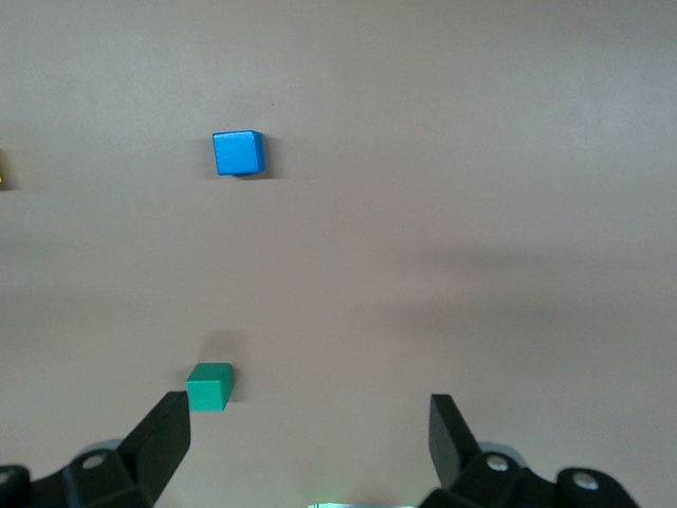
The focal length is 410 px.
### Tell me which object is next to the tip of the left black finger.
A teal green cube is next to the tip of the left finger.

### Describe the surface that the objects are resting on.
a plain, greyish-beige surface

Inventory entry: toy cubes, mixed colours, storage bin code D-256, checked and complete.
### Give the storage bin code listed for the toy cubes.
D-256

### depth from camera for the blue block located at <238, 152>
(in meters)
0.486

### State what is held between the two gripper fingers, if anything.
nothing

